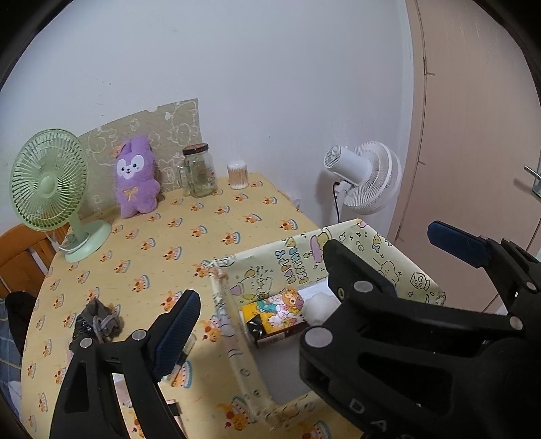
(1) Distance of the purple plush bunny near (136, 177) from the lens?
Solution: 0.457 metres
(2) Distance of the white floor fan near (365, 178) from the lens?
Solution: 0.668 metres
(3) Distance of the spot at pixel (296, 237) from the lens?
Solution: 0.228 metres
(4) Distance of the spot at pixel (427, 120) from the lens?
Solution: 0.715 metres
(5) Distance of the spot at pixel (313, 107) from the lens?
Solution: 0.654 metres
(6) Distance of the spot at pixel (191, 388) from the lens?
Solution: 0.176 metres
